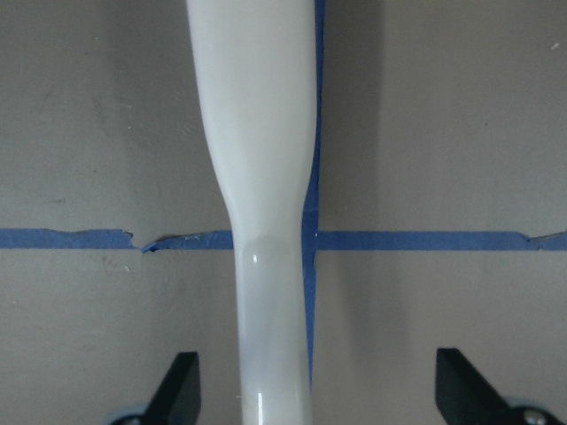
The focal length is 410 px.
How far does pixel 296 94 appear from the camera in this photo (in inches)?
4.93

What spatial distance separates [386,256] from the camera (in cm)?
20.2

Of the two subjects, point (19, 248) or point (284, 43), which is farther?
point (19, 248)

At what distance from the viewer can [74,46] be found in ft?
0.56

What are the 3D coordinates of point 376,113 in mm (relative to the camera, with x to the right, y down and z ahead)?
(39, -43, 183)

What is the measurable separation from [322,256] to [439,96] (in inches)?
3.58

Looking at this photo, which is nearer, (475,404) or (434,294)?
(475,404)

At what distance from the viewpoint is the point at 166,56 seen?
0.17 m

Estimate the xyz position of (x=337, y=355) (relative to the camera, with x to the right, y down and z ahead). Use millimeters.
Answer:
(26, 77, 217)

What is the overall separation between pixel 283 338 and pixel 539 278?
0.15m

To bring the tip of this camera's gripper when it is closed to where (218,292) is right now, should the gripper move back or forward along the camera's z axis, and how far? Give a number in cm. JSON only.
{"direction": "forward", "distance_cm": 4.6}

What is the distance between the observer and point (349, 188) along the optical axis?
19.2 centimetres

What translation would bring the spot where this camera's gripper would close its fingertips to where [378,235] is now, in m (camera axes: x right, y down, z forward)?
(0.033, -0.048, 0.039)

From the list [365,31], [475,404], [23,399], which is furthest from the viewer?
[23,399]

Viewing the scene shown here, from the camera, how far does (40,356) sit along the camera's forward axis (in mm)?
212

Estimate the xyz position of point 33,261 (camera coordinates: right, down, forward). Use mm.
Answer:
(-124, 25, 198)

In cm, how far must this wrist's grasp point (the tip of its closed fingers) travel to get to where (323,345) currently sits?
5.7

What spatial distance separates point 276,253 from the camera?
0.13 meters

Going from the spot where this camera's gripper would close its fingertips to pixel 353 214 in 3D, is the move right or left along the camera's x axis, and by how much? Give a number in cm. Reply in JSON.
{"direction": "right", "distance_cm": 2.0}

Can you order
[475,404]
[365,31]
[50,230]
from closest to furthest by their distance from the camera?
[475,404]
[365,31]
[50,230]

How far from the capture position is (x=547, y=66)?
18.0 centimetres

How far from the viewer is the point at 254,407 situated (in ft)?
0.44

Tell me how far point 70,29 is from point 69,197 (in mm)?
73

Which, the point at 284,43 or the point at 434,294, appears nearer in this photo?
the point at 284,43

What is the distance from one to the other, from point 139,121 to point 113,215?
0.05 m

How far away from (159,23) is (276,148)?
3.47 inches

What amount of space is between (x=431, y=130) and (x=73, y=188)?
0.544 ft
